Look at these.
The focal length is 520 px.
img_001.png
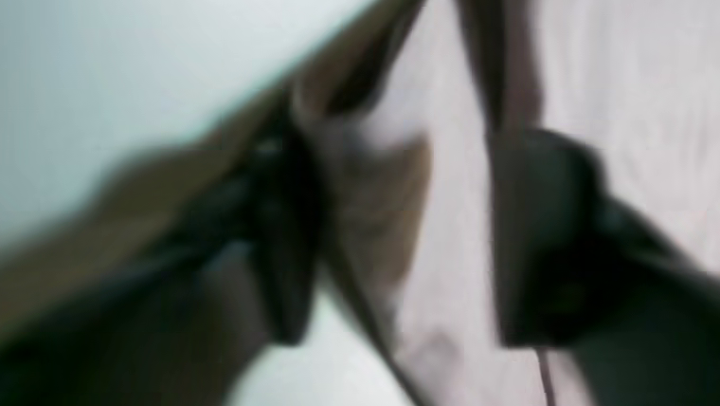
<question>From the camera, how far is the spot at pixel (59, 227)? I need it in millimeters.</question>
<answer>94mm</answer>
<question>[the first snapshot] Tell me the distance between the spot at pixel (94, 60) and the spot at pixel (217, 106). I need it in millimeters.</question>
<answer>22mm</answer>
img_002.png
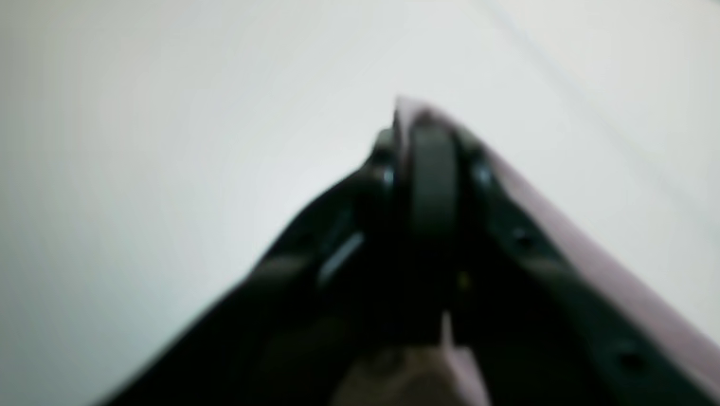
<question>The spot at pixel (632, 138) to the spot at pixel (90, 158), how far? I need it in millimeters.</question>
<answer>323mm</answer>
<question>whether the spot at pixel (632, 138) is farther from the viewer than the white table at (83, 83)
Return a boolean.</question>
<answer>true</answer>
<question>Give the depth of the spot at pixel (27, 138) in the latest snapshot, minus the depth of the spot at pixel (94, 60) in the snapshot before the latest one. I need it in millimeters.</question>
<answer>162mm</answer>
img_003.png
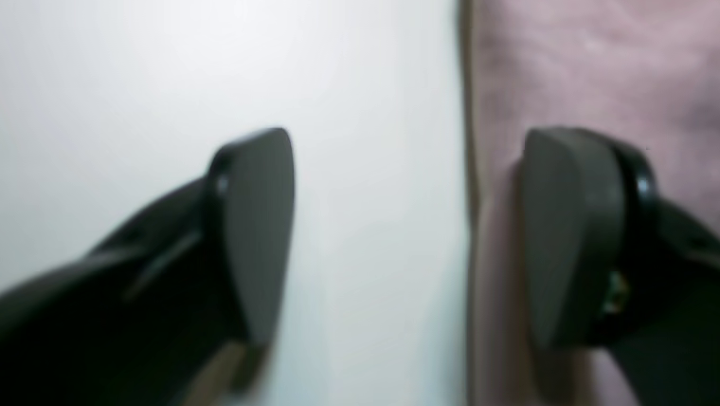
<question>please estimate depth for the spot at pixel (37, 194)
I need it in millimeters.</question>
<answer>112mm</answer>
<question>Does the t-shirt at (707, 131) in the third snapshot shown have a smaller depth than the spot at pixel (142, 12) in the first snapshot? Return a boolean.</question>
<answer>false</answer>
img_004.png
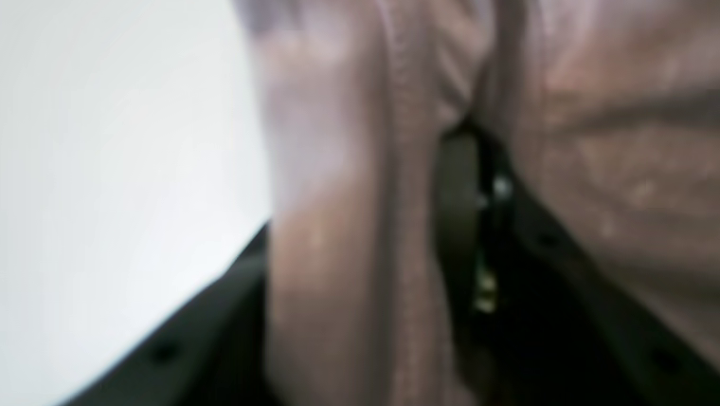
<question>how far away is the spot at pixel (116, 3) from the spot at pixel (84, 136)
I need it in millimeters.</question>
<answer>36mm</answer>
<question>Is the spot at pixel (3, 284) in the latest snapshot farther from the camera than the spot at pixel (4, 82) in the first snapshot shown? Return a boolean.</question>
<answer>true</answer>
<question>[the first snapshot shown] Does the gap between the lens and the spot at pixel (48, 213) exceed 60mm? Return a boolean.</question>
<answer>true</answer>
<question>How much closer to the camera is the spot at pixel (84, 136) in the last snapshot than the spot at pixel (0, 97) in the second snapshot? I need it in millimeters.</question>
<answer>115mm</answer>
